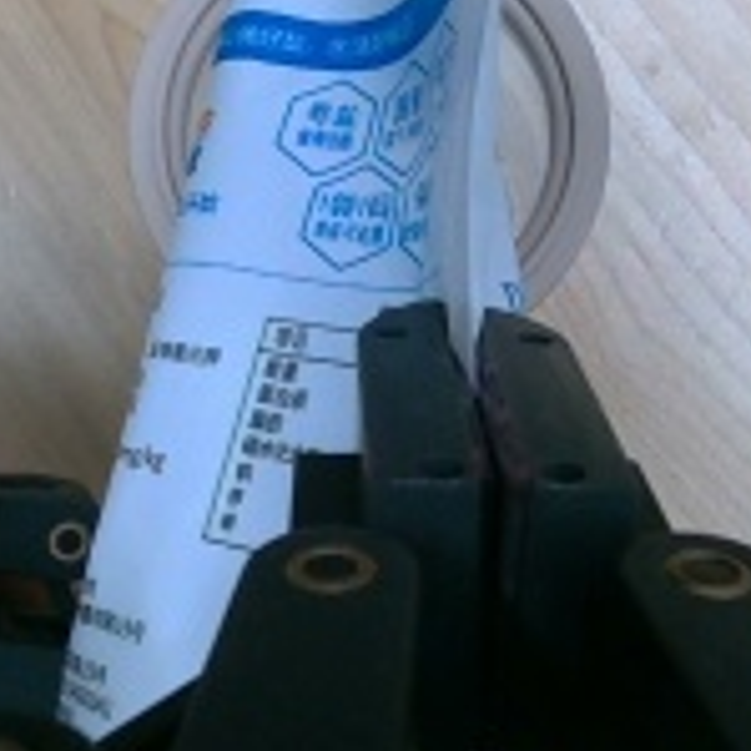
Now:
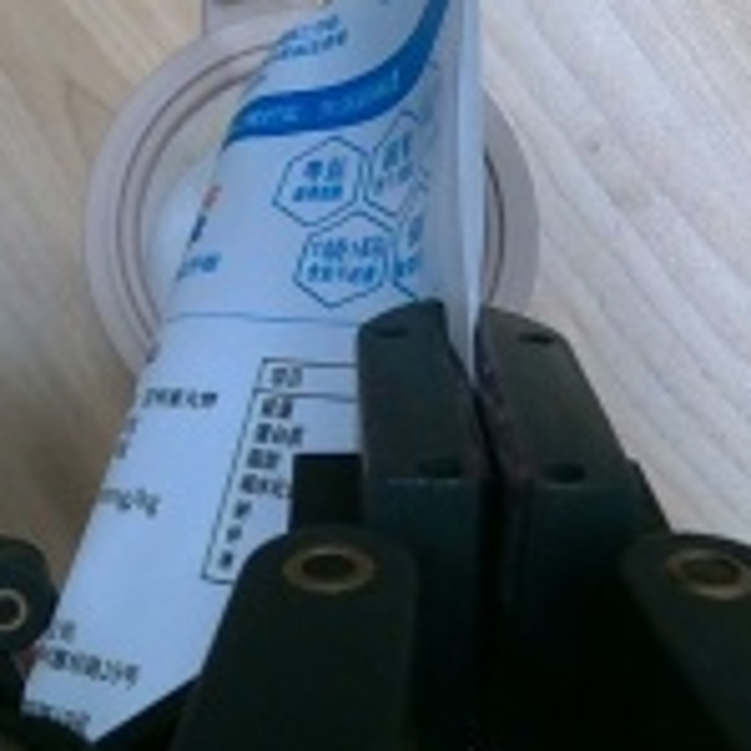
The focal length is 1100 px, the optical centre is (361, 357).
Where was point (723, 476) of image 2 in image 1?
out of view
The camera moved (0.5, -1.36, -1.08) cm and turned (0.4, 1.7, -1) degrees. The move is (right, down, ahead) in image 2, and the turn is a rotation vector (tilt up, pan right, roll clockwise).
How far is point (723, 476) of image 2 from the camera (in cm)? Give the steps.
In image 1: out of view, so can't triangulate
Depth ≈ 28.4 cm
